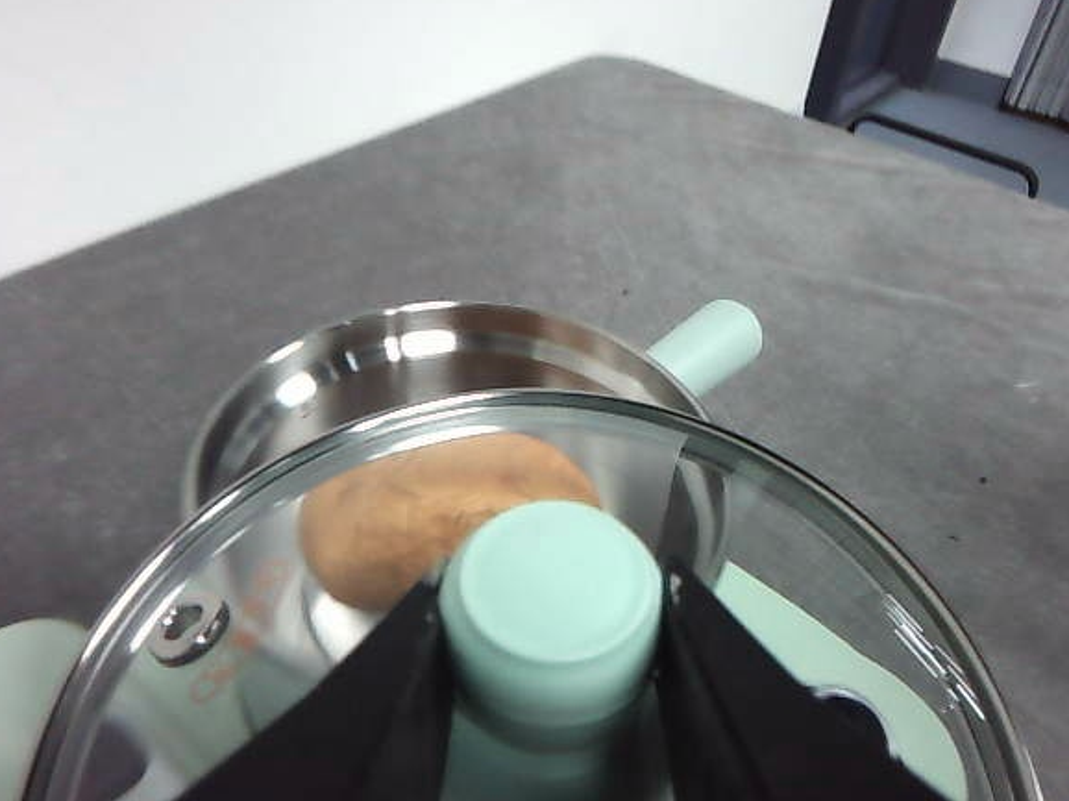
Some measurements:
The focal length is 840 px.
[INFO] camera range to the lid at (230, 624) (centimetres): 16.9
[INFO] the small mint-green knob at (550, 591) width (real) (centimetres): 2.6
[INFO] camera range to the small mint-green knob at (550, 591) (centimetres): 10.8
